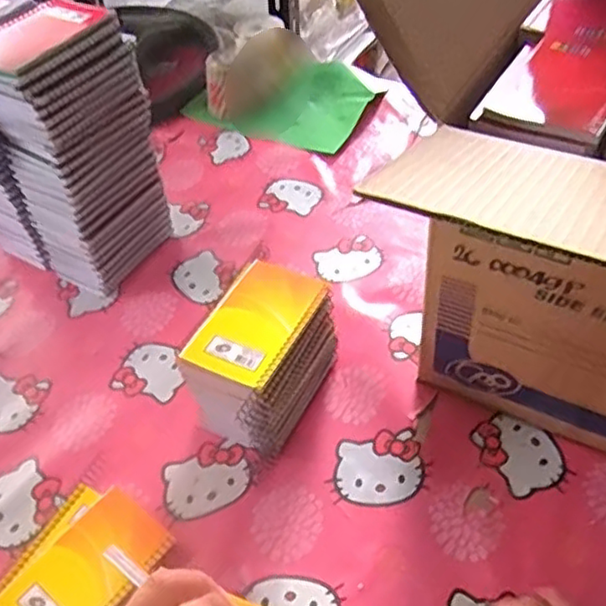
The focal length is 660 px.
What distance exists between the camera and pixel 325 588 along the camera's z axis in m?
0.534

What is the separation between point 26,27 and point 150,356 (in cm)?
35.0

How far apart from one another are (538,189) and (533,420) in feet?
1.006

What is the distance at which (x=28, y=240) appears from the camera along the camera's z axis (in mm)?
797

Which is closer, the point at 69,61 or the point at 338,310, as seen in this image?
the point at 69,61

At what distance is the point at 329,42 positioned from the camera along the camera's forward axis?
1.291m

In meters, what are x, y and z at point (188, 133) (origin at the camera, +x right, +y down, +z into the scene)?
(-0.175, -0.259, 1.003)

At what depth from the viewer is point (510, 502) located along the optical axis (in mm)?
571

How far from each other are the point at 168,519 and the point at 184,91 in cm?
74.1

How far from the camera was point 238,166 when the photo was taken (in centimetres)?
93.9

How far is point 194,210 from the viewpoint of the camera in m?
0.875

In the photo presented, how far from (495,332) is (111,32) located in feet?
1.551

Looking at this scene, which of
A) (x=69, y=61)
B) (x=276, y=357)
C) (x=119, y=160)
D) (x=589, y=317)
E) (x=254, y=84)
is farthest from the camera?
(x=254, y=84)

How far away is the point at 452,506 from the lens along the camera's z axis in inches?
22.47

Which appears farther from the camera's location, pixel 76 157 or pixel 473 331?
pixel 76 157

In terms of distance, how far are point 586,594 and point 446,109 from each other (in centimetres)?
38.8

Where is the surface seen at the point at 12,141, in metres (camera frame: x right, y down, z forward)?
(-0.304, -0.169, 0.688)

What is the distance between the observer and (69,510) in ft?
1.923

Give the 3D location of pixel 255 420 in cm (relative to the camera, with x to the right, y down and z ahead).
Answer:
(-4.1, 10.1, 56.3)

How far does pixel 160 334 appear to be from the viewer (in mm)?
740

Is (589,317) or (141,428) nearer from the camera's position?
(589,317)

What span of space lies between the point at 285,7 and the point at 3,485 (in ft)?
2.893

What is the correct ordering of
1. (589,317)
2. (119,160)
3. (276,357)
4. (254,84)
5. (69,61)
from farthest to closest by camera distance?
(254,84), (119,160), (69,61), (276,357), (589,317)
